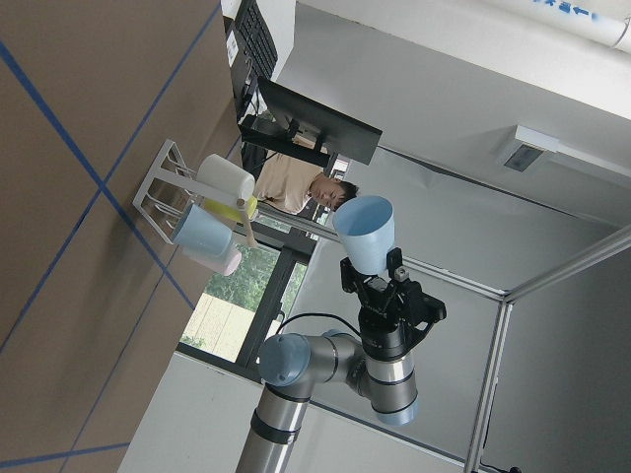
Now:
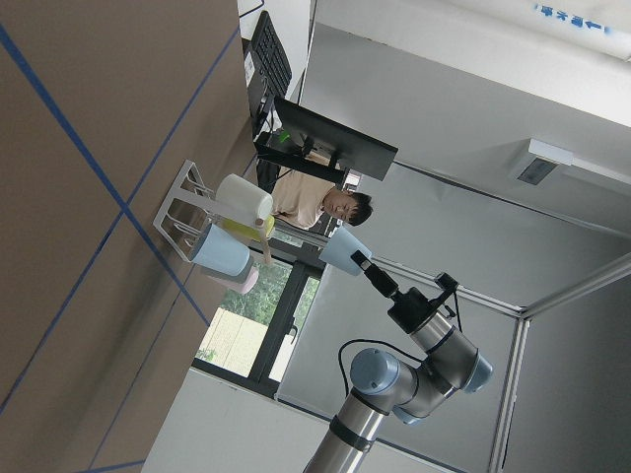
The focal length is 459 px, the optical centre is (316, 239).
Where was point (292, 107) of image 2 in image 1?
[277, 89]
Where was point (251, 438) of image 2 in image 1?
[238, 422]
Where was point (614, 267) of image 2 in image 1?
[594, 250]
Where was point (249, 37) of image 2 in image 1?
[233, 16]
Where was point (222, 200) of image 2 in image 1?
[203, 180]
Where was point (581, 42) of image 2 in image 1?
[568, 28]
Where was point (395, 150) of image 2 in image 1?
[380, 132]
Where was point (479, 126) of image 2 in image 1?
[466, 112]
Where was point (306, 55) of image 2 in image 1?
[292, 37]
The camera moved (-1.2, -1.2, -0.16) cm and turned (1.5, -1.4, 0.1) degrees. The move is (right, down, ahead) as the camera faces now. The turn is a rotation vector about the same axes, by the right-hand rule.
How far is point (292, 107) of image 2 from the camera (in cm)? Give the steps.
In image 1: (277, 89)
Lens distortion: small
Corrected for the turn = (277, 89) rotated by (-1.5, 1.4, -0.1) degrees = (288, 103)
Disparity in x = 288 - 292 = -4 px, too small to triangulate
Estimated depth ≈ 106.9 cm
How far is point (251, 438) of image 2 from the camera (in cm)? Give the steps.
In image 1: (238, 422)
Lens distortion: small
Corrected for the turn = (238, 422) rotated by (-1.5, 1.4, -0.1) degrees = (249, 435)
Disparity in y = 435 - 438 = -3 px, too small to triangulate
Estimated depth ≈ 227.3 cm
